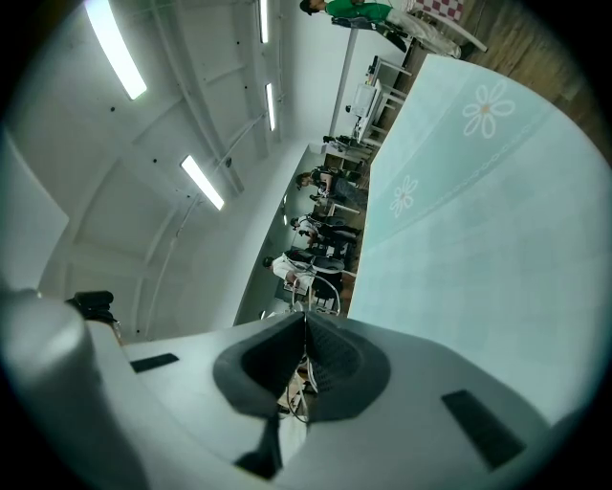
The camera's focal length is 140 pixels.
- How much distance separates the camera from the point at x=205, y=146?
Options: 1.1 m | 2.3 m | 1.6 m
- 2.3 m
- What distance separates the point at x=174, y=284 from the camera?
Options: 2.5 m | 5.1 m
- 2.5 m
- Need to know the nearer one: the point at x=422, y=295 or the point at x=345, y=248.
Options: the point at x=422, y=295 | the point at x=345, y=248
- the point at x=422, y=295
- Ranking the point at x=237, y=188 and the point at x=412, y=276 by distance from the camera, which comes out farther?
Options: the point at x=412, y=276 | the point at x=237, y=188
- the point at x=237, y=188
- Report the depth value at the point at x=250, y=265.
Options: 1.8 m | 3.1 m
- 3.1 m
- How far is the point at x=205, y=146 located from the point at x=345, y=248?
Options: 3.8 m | 7.9 m | 16.5 m | 1.8 m
- 3.8 m
